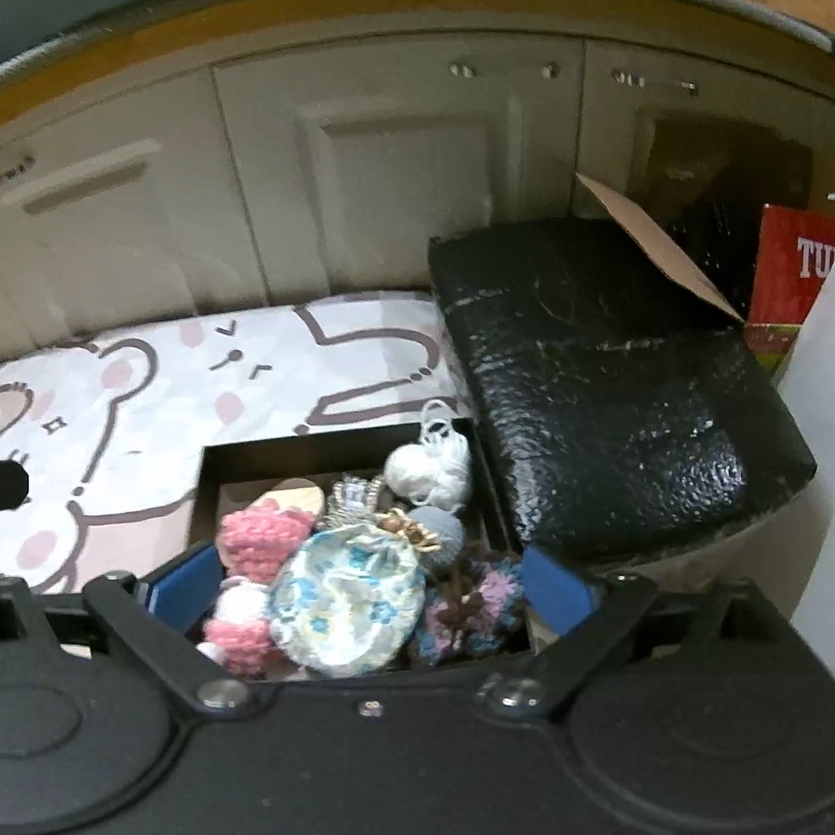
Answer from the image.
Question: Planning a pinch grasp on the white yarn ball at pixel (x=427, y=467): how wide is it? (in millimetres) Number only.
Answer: 56

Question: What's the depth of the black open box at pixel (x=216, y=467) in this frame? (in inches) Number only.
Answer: 14.1

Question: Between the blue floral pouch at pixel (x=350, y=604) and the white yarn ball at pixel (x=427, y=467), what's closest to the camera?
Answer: blue floral pouch

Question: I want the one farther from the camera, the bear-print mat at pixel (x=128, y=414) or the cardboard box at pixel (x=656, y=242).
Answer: bear-print mat

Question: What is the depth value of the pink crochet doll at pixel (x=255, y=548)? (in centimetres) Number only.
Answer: 28.7

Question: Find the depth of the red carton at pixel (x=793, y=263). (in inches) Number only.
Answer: 12.2

